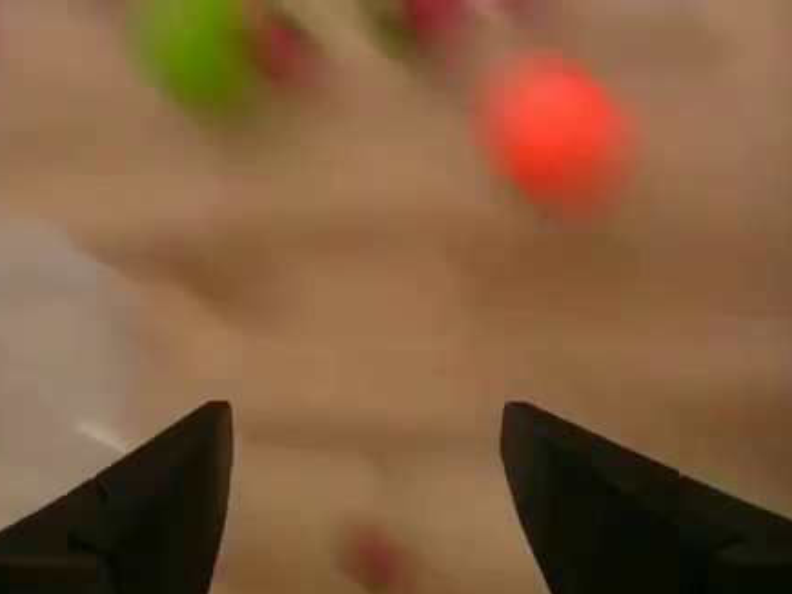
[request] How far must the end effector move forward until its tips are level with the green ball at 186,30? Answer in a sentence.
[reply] In the gripper's forward direction, the gap from the tips to the green ball at 186,30 measures 9.6 inches.
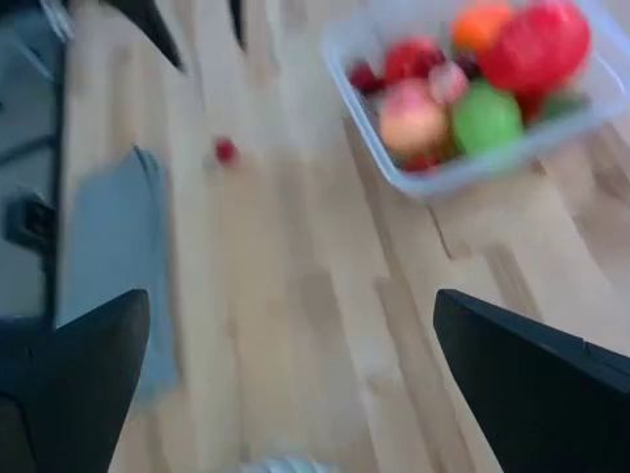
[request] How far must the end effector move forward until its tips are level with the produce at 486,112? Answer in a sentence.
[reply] In the gripper's forward direction, the gap from the tips to the produce at 486,112 measures 8.4 inches.
